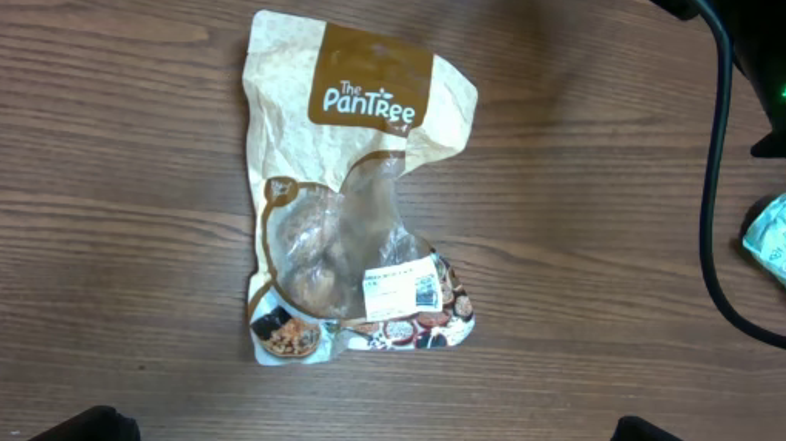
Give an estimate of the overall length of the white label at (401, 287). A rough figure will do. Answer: The maximum extent of the white label at (401, 287) is roughly 2 in.
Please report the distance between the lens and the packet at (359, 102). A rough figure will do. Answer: The packet at (359, 102) sits 11 in from the camera.
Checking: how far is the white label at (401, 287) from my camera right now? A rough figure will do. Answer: The estimated depth of the white label at (401, 287) from the camera is 12 in.
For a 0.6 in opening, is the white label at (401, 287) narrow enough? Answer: Nope.
